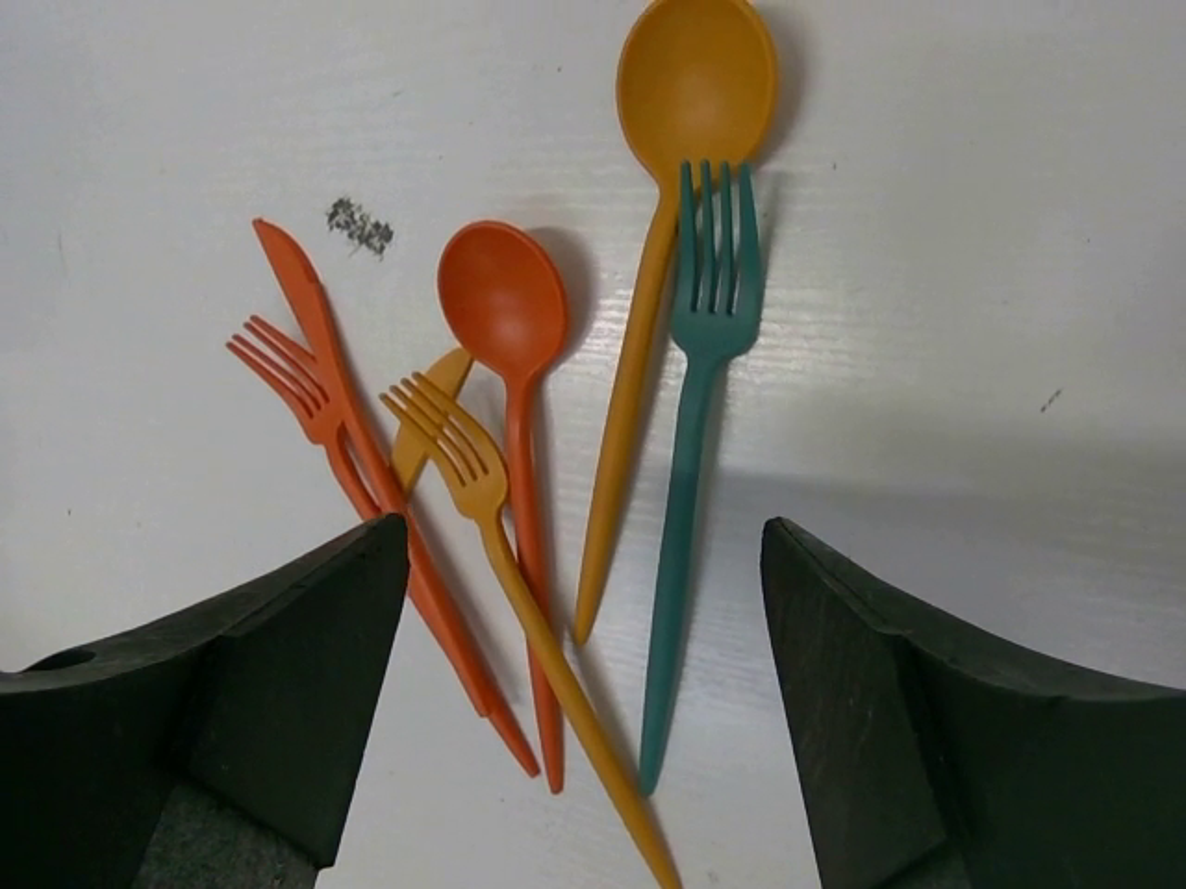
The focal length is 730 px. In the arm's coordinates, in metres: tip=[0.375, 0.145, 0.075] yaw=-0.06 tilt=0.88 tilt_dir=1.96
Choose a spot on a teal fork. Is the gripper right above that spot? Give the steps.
Teal fork: at (684, 499)
Going straight down, the gripper lands at: (677, 493)
Gap right in the picture ~ 0.002 m
Gap up in the picture ~ -0.002 m
Picture right, in the arm's axes = (cos(yaw), sin(yaw)) = (cos(-0.06), sin(-0.06)) = (0.998, -0.060)
Picture up, in the arm's axes = (-sin(yaw), cos(yaw)) = (0.060, 0.998)
Move = gap right * picture right + gap up * picture up = 0.002 * (0.998, -0.060) + (-0.002) * (0.060, 0.998) = (0.002, -0.002) m
New position = tip + move = (0.375, 0.145) + (0.002, -0.002) = (0.377, 0.143) m
Length of the move = sqrt(0.002**2 + (-0.002)**2) = 0.003 m
Lined up (within 0.02 m)? 0.003 < 0.02, so yes
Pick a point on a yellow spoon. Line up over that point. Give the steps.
Yellow spoon: at (695, 84)
Going straight down, the gripper lands at: (677, 493)
Gap right in the picture ~ 0.007 m
Gap up in the picture ~ 0.101 m
Picture right, in the arm's axes = (cos(yaw), sin(yaw)) = (cos(-0.06), sin(-0.06)) = (0.998, -0.060)
Picture up, in the arm's axes = (-sin(yaw), cos(yaw)) = (0.060, 0.998)
Move = gap right * picture right + gap up * picture up = 0.007 * (0.998, -0.060) + 0.101 * (0.060, 0.998) = (0.013, 0.100) m
New position = tip + move = (0.375, 0.145) + (0.013, 0.100) = (0.388, 0.245) m
Length of the move = sqrt(0.013**2 + 0.100**2) = 0.101 m
Lined up before the move (within 0.02 m)? 0.101 >= 0.02, so no
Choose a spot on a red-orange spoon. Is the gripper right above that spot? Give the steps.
Red-orange spoon: at (501, 299)
Going straight down, the gripper lands at: (677, 493)
Gap right in the picture ~ -0.051 m
Gap up in the picture ~ 0.052 m
Picture right, in the arm's axes = (cos(yaw), sin(yaw)) = (cos(-0.06), sin(-0.06)) = (0.998, -0.060)
Picture up, in the arm's axes = (-sin(yaw), cos(yaw)) = (0.060, 0.998)
Move = gap right * picture right + gap up * picture up = -0.051 * (0.998, -0.060) + 0.052 * (0.060, 0.998) = (-0.048, 0.055) m
New position = tip + move = (0.375, 0.145) + (-0.048, 0.055) = (0.327, 0.200) m
Length of the move = sqrt((-0.048)**2 + 0.055**2) = 0.073 m
Lined up (within 0.02 m)? 0.073 >= 0.02, so no
